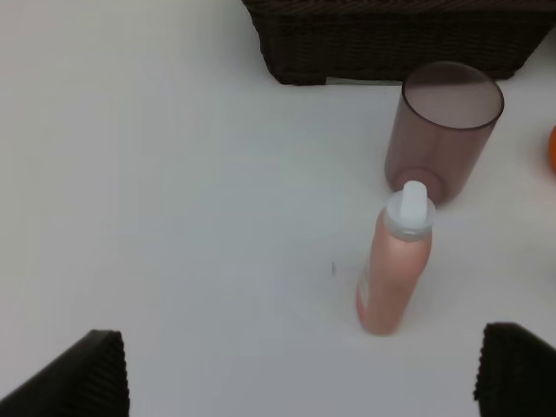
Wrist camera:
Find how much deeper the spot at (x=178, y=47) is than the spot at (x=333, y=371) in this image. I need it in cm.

18.6 cm

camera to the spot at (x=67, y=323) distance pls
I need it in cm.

39.4 cm

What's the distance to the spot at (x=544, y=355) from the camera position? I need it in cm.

10.2 cm

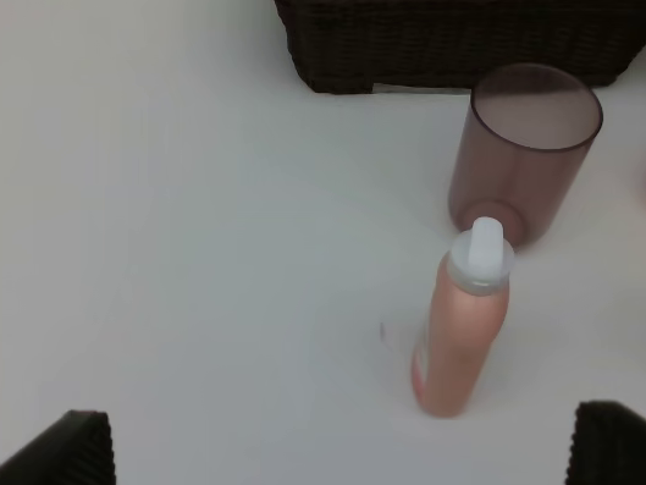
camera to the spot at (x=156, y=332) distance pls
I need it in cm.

41.9 cm

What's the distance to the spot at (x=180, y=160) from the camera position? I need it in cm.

49.7 cm

